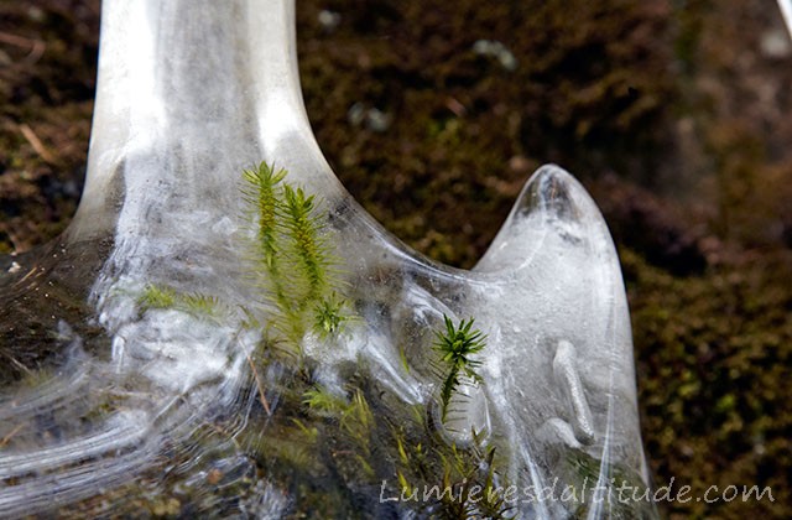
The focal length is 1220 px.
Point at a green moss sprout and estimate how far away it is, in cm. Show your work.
Position in the image: (295, 256)
Edges: (265, 162), (322, 336)
Span in the image = sqrt((322 - 265)^2 + (336 - 162)^2) = 183 px
Physical span ≈ 6.1 cm
Depth = focal length * physical span / span in the image = 1220 * 6.1 / 183 = 40.7 cm
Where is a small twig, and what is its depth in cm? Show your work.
Position in the image: (259, 385)
Edges: (246, 353), (269, 414)
Span in the image = sqrt((269 - 246)^2 + (414 - 353)^2) = 65 px
Physical span ≈ 2.1 cm
Depth = focal length * physical span / span in the image = 1220 * 2.1 / 65 = 39.4 cm
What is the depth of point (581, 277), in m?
0.505
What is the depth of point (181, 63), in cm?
46.6
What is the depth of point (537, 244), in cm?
51.1
